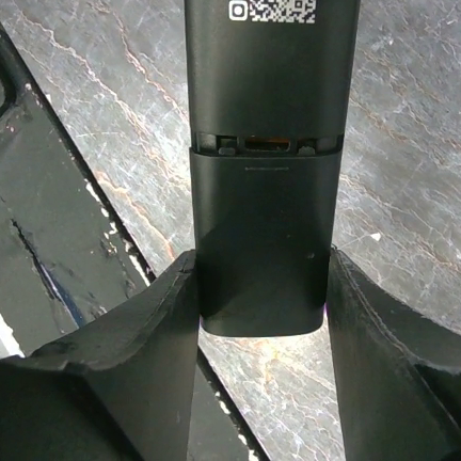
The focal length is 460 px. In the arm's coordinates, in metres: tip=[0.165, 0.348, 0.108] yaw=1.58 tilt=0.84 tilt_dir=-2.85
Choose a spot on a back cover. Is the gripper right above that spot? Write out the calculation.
Back cover: pixel (265, 238)
Where the gripper would land: (264, 259)
Error right in the image ~ 0.009 m
Error up in the image ~ 0.011 m
Image right, in the arm's axes = (cos(yaw), sin(yaw)) = (cos(1.58), sin(1.58)) = (-0.009, 1.000)
Image up, in the arm's axes = (-sin(yaw), cos(yaw)) = (-1.000, -0.009)
Move = error right * image right + error up * image up = 0.009 * (-0.009, 1.000) + 0.011 * (-1.000, -0.009) = (-0.011, 0.009) m
New position = tip + move = (0.165, 0.348) + (-0.011, 0.009) = (0.154, 0.357) m
Length of the move = sqrt((-0.011)**2 + 0.009**2) = 0.014 m
Lined up (within 0.02 m)? 0.014 < 0.02, so yes
